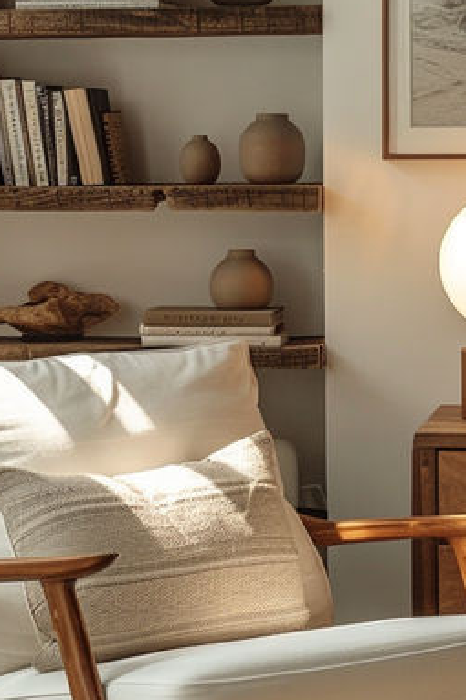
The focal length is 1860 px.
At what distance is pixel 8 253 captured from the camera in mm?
4251

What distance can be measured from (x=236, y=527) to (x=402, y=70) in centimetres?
120

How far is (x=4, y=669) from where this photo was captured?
3.07 meters

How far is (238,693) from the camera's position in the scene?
8.93 ft

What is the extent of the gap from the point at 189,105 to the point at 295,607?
55.1 inches

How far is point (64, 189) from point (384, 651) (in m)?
1.51

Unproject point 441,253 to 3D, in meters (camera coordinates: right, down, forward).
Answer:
(0.42, -0.19, 3.74)

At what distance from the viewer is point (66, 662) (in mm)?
2779

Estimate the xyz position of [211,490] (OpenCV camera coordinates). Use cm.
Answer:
(-4, 24, 321)

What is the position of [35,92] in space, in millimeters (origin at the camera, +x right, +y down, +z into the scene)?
(-425, -555, 4018)

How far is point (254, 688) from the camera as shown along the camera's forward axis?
2.73 m

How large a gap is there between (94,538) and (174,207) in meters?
1.12

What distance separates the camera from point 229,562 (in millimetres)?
3146

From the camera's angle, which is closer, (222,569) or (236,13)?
(222,569)

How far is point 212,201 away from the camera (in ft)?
12.9

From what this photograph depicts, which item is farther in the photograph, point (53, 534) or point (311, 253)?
point (311, 253)

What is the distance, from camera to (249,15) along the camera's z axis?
3906 mm

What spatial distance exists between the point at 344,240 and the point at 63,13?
0.76 m

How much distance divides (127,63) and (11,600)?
1.52 m

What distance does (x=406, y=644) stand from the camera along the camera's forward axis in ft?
9.46

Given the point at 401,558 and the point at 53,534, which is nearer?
the point at 53,534
